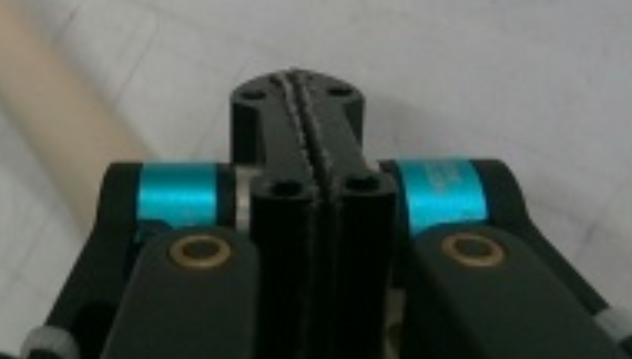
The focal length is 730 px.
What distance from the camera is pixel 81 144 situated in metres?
0.120

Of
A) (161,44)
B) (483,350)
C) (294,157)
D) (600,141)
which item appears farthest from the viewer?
(161,44)

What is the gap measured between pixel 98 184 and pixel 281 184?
0.168 feet

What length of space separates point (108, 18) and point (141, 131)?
25 mm

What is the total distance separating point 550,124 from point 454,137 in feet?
0.043

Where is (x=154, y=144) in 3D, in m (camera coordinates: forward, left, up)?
(0.120, 0.027, 0.006)

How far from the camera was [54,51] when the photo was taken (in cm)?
13.0

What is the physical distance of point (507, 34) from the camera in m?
0.110

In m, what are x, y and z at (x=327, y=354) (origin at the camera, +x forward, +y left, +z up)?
(0.080, -0.001, -0.018)

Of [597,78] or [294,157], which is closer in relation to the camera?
[294,157]

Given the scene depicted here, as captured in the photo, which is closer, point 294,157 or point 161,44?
point 294,157

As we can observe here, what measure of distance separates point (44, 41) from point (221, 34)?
0.119 ft

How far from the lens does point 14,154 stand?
4.99 inches

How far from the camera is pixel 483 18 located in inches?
4.40

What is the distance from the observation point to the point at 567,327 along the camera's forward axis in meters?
0.063

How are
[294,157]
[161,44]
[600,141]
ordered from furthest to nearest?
[161,44] → [600,141] → [294,157]

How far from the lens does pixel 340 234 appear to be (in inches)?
2.98

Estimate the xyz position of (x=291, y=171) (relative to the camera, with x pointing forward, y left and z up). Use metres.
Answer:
(0.079, 0.003, 0.001)

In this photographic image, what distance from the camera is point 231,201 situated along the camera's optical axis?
0.264ft

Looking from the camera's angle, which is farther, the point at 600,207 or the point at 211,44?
the point at 211,44

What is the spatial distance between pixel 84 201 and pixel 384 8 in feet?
0.192

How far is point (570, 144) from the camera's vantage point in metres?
0.104

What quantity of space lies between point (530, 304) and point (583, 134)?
46mm
